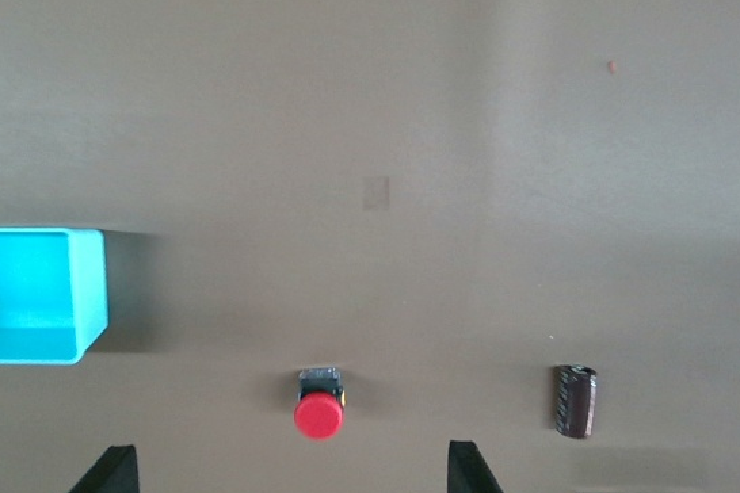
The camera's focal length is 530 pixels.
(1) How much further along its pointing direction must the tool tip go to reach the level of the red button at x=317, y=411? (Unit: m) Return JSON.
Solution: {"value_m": 0.247}
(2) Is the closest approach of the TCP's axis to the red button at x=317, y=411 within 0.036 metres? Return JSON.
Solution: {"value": false}
